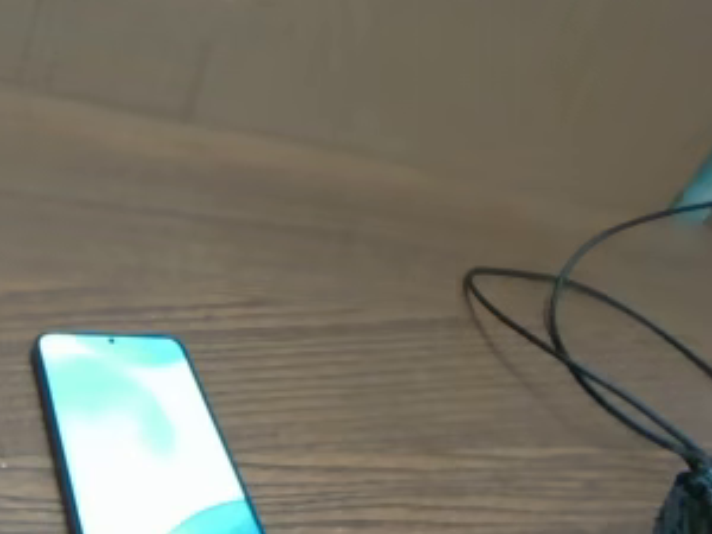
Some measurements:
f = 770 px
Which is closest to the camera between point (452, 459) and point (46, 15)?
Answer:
point (452, 459)
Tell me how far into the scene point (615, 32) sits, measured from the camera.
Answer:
about 82.3 cm
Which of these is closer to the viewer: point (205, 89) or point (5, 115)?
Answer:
point (5, 115)
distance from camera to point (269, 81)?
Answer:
about 66.9 cm
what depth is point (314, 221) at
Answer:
about 58.8 cm
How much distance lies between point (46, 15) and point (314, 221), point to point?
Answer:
about 25.6 cm
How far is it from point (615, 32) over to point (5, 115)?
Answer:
about 60.5 cm
